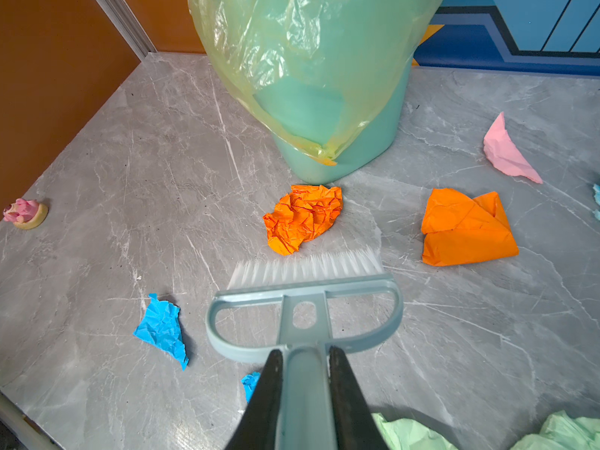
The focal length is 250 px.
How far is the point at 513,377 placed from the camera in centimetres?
25.6

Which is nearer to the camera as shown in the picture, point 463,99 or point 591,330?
point 591,330

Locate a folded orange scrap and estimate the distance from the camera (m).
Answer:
(465, 230), 0.303 m

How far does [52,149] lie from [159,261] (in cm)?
46.5

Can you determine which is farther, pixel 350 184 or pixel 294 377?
pixel 350 184

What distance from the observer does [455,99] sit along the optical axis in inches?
16.44

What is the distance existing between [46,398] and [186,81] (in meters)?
0.607

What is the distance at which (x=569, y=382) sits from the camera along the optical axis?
245mm

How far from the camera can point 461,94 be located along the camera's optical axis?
420mm

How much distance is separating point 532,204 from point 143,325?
21.46 inches

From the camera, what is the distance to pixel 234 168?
18.04 inches

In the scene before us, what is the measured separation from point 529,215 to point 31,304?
75.4 centimetres

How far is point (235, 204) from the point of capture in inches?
16.73

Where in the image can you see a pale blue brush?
[306, 288]

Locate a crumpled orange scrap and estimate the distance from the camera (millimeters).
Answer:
[304,218], 364 millimeters

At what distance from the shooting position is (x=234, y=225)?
408 millimetres

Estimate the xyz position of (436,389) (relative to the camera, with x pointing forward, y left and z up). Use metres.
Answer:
(0.266, -0.143, -0.161)

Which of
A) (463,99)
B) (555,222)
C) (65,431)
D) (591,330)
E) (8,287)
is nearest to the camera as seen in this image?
(591,330)

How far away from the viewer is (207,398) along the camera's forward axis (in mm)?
312

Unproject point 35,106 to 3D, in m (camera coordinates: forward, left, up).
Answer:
(0.566, 0.586, 0.246)
